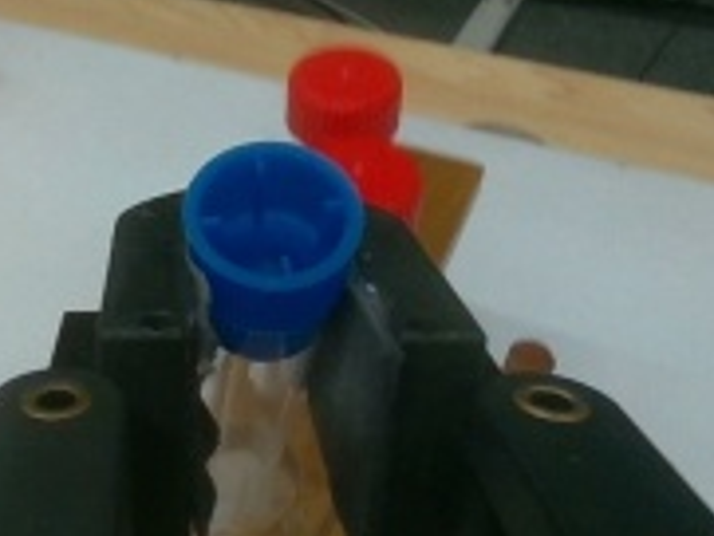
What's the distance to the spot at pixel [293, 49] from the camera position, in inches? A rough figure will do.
18 inches.
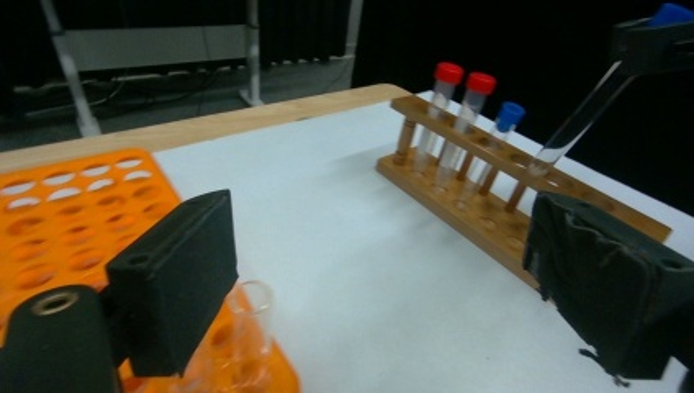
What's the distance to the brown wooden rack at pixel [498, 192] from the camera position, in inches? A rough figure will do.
16 inches.
